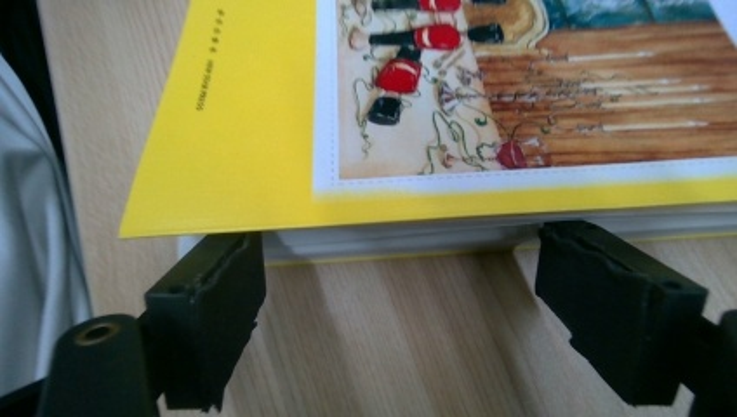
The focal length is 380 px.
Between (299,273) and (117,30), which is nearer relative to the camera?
(299,273)

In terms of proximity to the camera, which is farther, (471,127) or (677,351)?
(471,127)

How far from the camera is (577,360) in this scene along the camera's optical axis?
0.10m

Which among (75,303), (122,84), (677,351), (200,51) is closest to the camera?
(677,351)

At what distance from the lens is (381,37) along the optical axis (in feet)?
0.37

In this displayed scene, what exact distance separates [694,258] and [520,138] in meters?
0.07

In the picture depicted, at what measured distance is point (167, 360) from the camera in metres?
0.06

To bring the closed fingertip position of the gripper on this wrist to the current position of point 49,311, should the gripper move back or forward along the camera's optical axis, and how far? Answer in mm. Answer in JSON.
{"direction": "forward", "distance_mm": 37}

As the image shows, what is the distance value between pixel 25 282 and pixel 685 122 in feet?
0.74

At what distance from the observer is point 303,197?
0.09 meters

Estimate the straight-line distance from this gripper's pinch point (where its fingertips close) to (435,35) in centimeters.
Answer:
5.9

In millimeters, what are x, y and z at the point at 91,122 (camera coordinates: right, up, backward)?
(-94, 29, -127)

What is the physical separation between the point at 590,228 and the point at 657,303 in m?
0.02

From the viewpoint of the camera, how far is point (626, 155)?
0.09m

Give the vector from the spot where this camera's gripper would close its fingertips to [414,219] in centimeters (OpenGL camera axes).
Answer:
(0.2, 0.4, 2.2)

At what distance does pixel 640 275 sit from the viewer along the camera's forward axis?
0.06 meters

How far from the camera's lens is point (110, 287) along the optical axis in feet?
0.37

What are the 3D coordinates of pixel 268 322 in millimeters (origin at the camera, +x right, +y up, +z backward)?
(-28, -33, -108)

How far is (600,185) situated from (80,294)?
197 millimetres

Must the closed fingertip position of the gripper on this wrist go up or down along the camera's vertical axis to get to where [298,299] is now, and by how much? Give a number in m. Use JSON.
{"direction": "down", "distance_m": 0.020}

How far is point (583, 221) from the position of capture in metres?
0.08

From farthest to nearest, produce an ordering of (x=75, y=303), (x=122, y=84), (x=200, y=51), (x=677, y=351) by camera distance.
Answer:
(x=75, y=303) → (x=122, y=84) → (x=200, y=51) → (x=677, y=351)

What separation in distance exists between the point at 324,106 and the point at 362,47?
0.02 metres

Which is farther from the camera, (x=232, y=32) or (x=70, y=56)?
(x=70, y=56)

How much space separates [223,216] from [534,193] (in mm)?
71

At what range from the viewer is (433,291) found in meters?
0.11

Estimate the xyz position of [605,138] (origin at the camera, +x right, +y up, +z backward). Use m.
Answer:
(0.061, 0.018, -0.097)
